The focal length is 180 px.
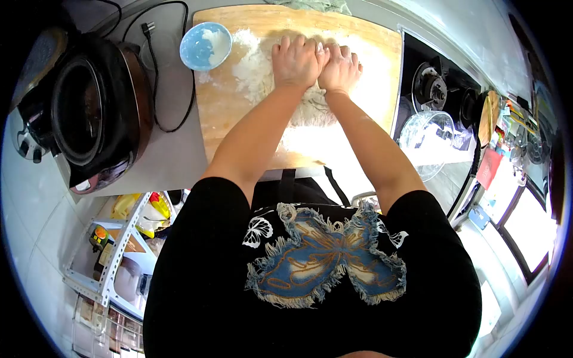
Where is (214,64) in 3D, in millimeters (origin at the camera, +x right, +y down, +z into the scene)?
(-150, -247, 323)

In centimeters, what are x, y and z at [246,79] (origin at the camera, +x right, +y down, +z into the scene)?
(-8.6, -22.8, 38.0)

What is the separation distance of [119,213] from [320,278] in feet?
2.792

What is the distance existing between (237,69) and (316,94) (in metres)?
0.190

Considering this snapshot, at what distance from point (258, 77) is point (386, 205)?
37.9 centimetres

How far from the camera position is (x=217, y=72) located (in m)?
0.352

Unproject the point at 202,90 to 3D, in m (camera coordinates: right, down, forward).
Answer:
(-0.192, -0.208, 0.369)

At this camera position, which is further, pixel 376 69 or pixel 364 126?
pixel 376 69

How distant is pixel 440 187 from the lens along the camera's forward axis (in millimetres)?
1274

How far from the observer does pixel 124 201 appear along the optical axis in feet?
1.885

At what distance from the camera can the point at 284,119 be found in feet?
1.062

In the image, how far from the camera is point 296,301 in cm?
13.1

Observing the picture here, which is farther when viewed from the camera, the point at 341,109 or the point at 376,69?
the point at 376,69

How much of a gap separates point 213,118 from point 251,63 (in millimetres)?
163

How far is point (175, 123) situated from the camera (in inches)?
16.09

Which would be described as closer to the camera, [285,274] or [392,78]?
[285,274]

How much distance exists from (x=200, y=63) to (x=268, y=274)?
0.410 m

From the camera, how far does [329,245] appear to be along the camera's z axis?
0.177 m

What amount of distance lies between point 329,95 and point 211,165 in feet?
0.946

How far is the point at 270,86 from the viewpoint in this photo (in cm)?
36.9

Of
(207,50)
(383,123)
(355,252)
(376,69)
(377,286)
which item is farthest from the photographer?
(383,123)

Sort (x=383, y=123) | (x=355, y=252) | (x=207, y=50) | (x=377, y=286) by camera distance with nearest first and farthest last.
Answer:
(x=377, y=286) → (x=355, y=252) → (x=207, y=50) → (x=383, y=123)

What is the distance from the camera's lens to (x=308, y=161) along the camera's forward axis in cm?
53.8
